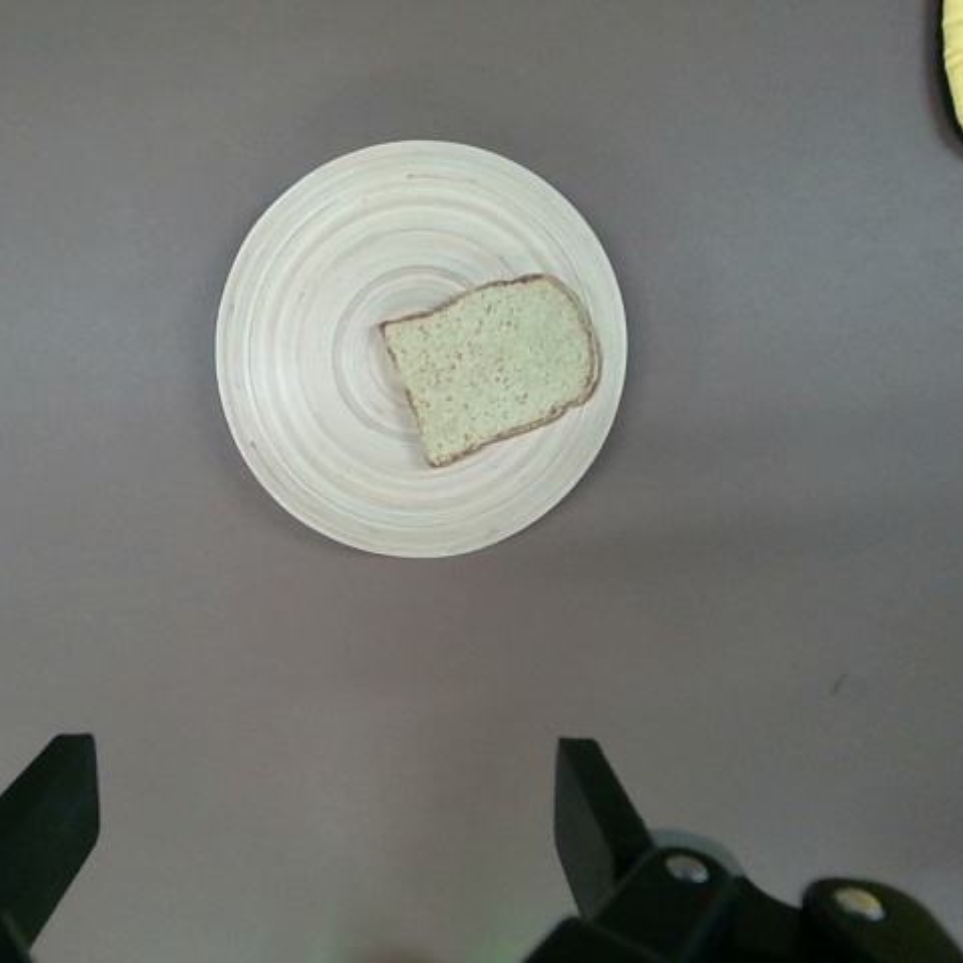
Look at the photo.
Query: How far do the arm's fingertips sit from the bread located at (496, 362)?
[a] 902 millimetres
[b] 1813 millimetres
[c] 448 millimetres
[d] 3648 millimetres
Result: c
